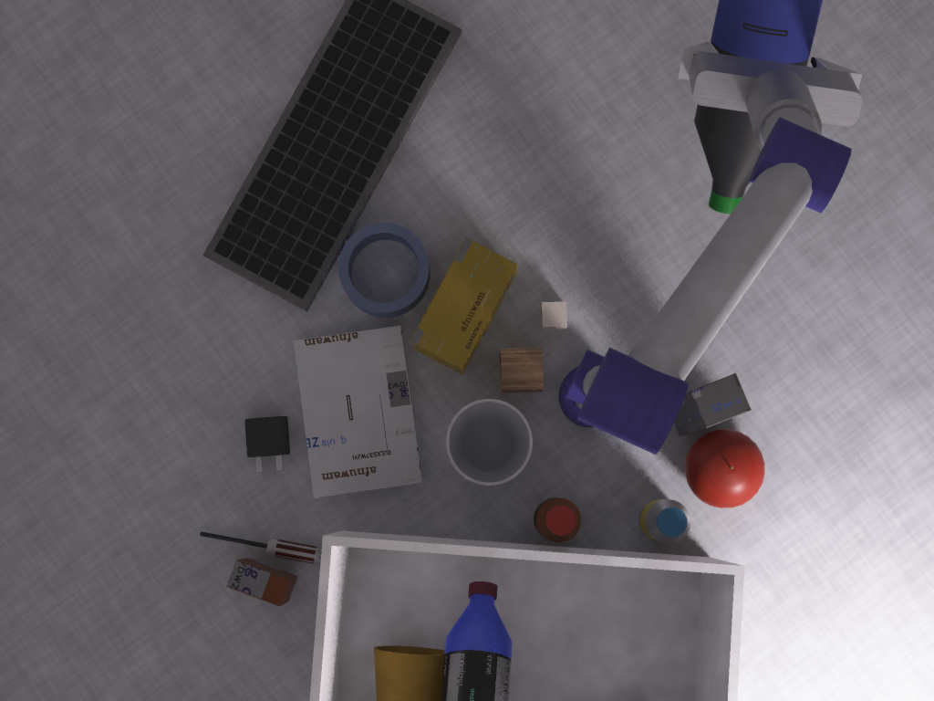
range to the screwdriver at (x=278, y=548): 1.69 m
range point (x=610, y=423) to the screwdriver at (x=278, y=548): 0.76 m
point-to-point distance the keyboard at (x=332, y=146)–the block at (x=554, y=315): 0.31 m
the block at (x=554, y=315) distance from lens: 1.70 m
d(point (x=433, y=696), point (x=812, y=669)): 0.41 m
